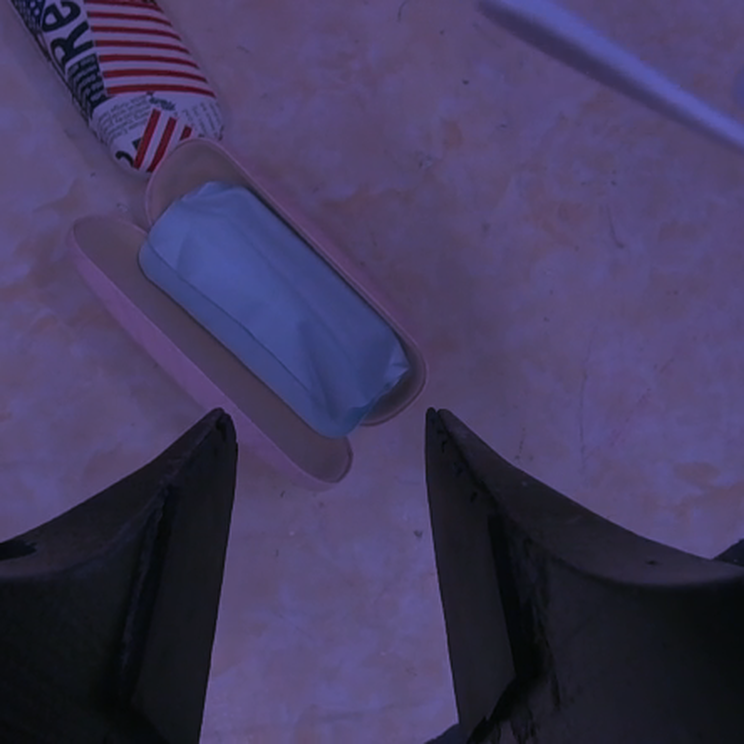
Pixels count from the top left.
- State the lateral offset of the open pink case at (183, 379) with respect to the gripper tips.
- Left: 60 mm.
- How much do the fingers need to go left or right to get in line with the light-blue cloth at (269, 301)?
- Left: 30 mm.
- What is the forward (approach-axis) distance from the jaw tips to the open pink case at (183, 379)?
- 77 mm.
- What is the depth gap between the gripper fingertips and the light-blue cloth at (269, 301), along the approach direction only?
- 139 mm.
